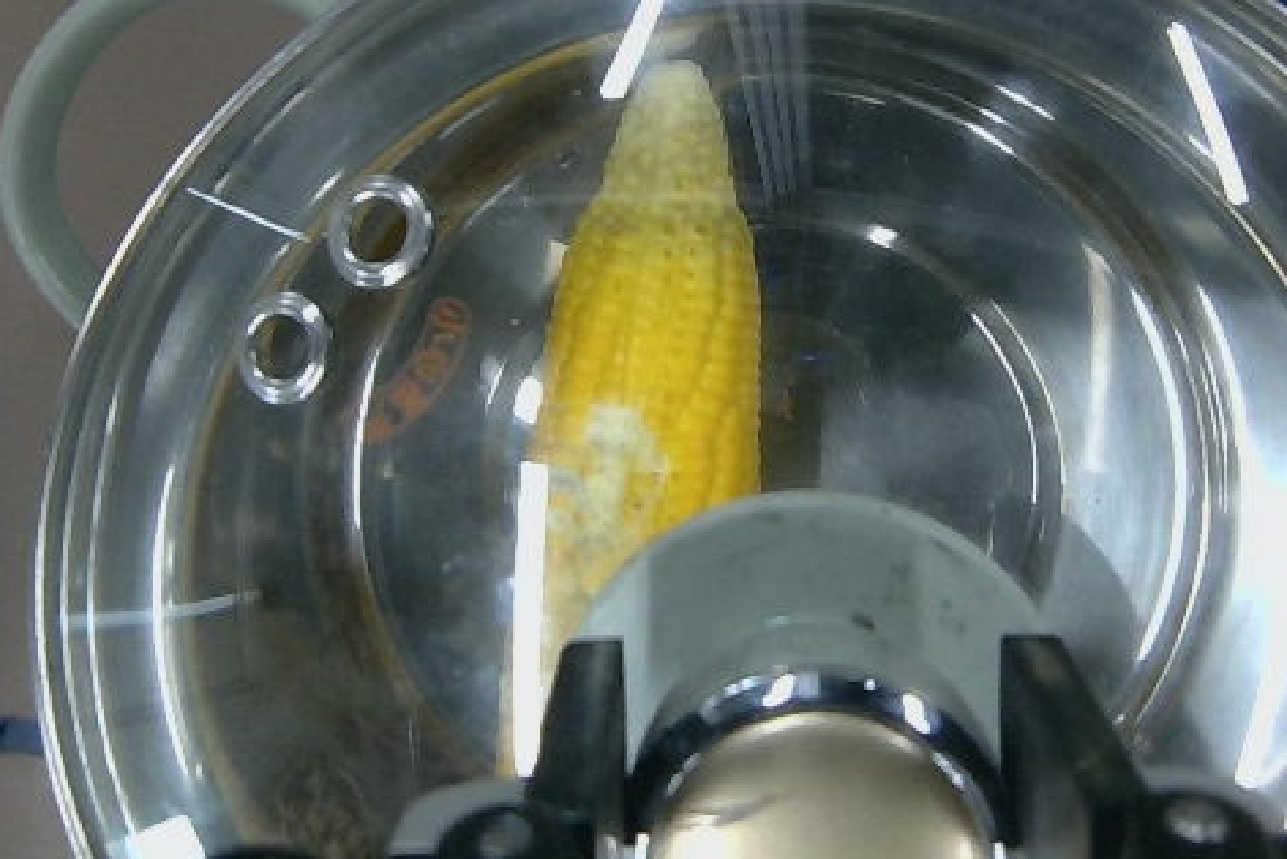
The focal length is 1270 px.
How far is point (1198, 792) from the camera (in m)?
0.11
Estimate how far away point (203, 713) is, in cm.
22.0
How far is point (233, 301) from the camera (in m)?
0.21
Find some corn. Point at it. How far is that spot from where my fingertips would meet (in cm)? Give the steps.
Where the fingertips would meet: at (810, 707), depth ~ 16.0 cm
Corn: at (647, 421), depth ~ 23.8 cm
Ahead = object depth - fingertip depth = 23.8 - 16.0 = 7.8 cm
Right of the fingertips ~ -2.5 cm
Down from the fingertips ~ -2.6 cm
Distance = sqrt(ahead**2 + right**2 + down**2) = sqrt(7.8**2 + (-2.5)**2 + (-2.6)**2) = 8.6 cm
